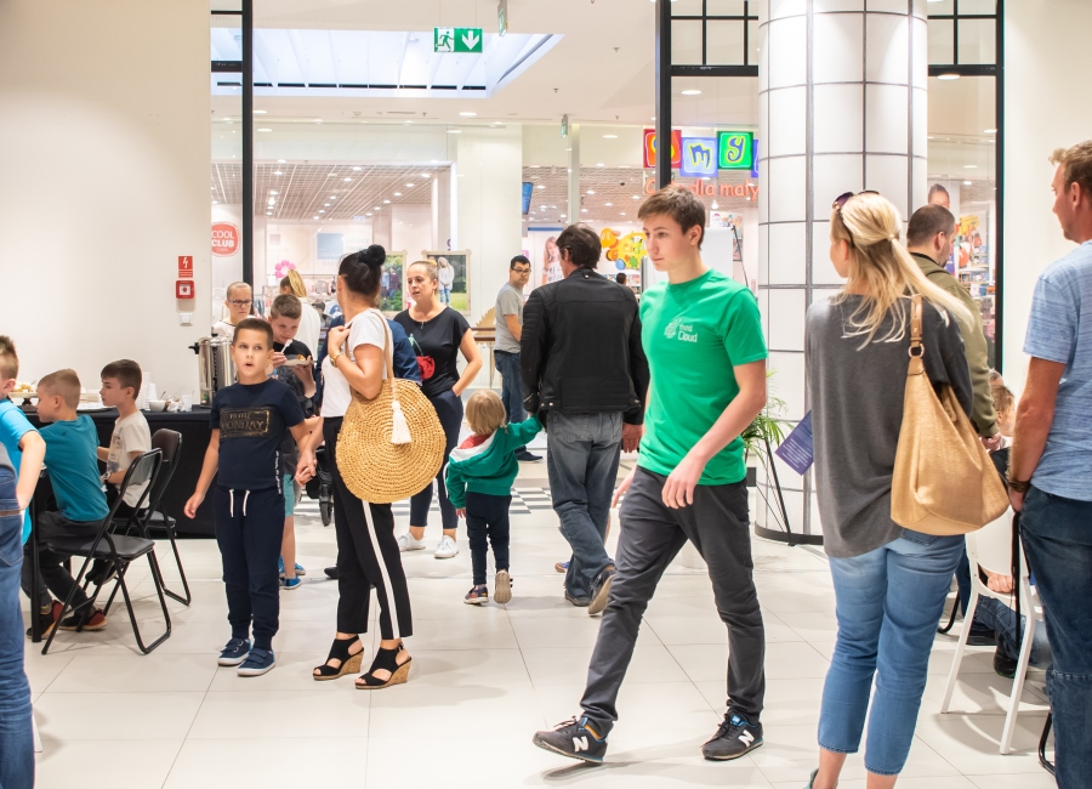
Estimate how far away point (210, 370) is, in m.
6.320
